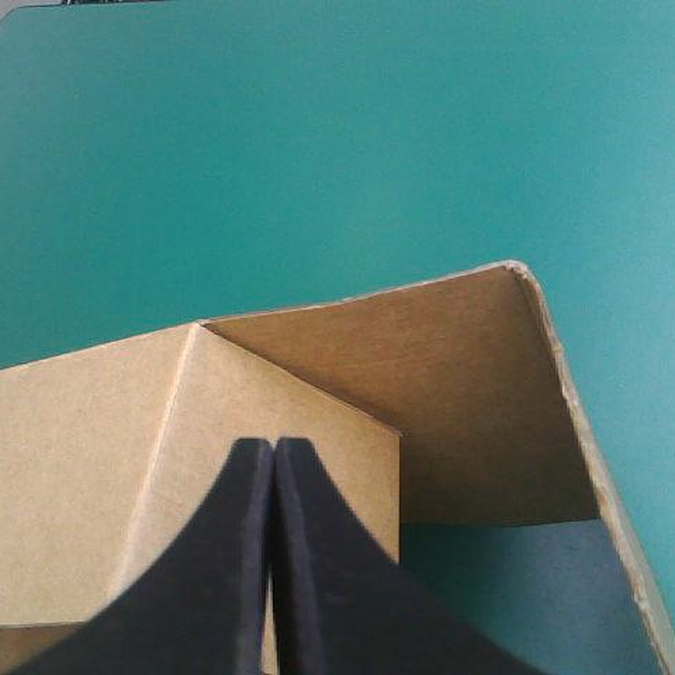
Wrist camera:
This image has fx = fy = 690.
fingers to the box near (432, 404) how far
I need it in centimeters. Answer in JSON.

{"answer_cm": 12.7}

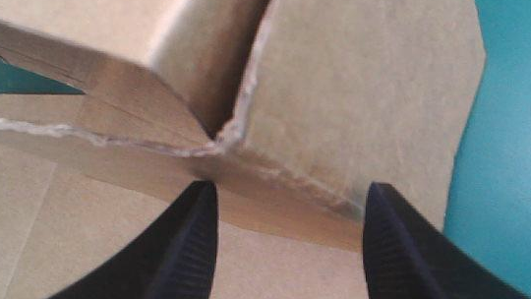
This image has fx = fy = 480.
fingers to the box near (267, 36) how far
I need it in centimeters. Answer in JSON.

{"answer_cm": 5.7}

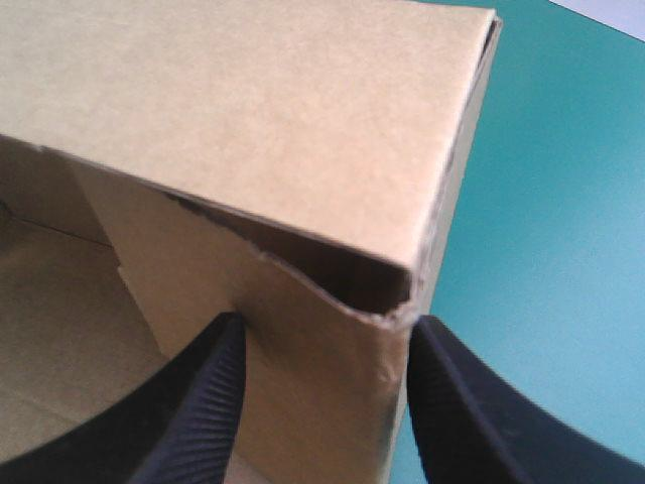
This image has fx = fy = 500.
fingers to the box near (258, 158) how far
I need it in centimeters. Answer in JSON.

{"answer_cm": 5.1}

